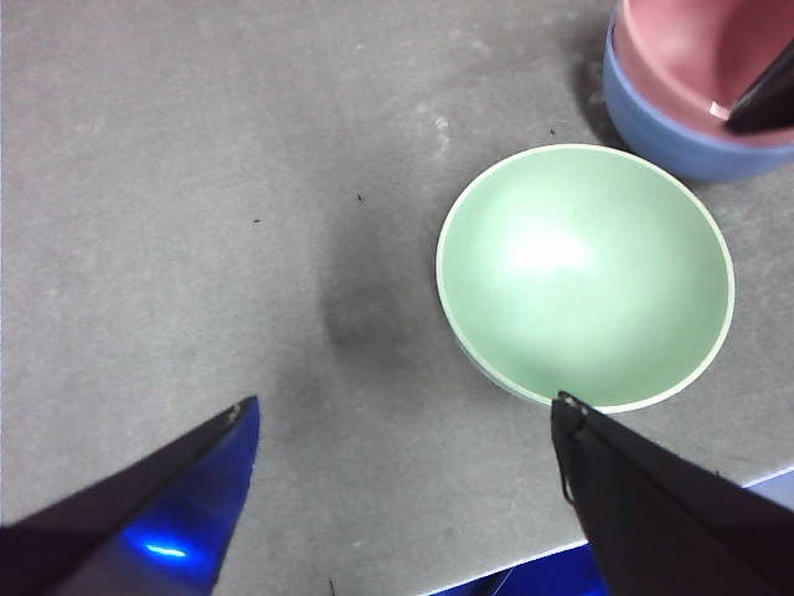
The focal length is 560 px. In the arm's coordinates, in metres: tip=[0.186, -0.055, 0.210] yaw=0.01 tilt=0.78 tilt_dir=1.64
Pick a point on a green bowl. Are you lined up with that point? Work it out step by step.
Green bowl: pixel (586, 270)
Spot straight below the gripper: (429, 493)
Gap right in the image ≈ 0.102 m
Gap up in the image ≈ 0.132 m
Image right, in the arm's axes = (cos(yaw), sin(yaw)) = (cos(0.01), sin(0.01)) = (1.000, 0.010)
Image up, in the arm's axes = (-sin(yaw), cos(yaw)) = (-0.010, 1.000)
Move = gap right × image right + gap up × image up = 0.102 × (1.000, 0.010) + 0.132 × (-0.010, 1.000) = (0.101, 0.133) m
New position = tip + move = (0.186, -0.055) + (0.101, 0.133) = (0.287, 0.078) m
Distance to move = √(0.101² + 0.133²) = 0.167 m
Lined up (within 0.02 m)? 0.167 ≥ 0.02, so no
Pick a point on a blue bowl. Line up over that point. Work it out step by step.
Blue bowl: pixel (668, 143)
Spot straight below the gripper: (429, 493)
Gap right in the image ≈ 0.143 m
Gap up in the image ≈ 0.184 m
Image right, in the arm's axes = (cos(yaw), sin(yaw)) = (cos(0.01), sin(0.01)) = (1.000, 0.010)
Image up, in the arm's axes = (-sin(yaw), cos(yaw)) = (-0.010, 1.000)
Move = gap right × image right + gap up × image up = 0.143 × (1.000, 0.010) + 0.184 × (-0.010, 1.000) = (0.141, 0.185) m
New position = tip + move = (0.186, -0.055) + (0.141, 0.185) = (0.327, 0.130) m
Distance to move = √(0.141² + 0.185²) = 0.233 m
Lined up to begin with (within 0.02 m)? 0.233 ≥ 0.02, so no
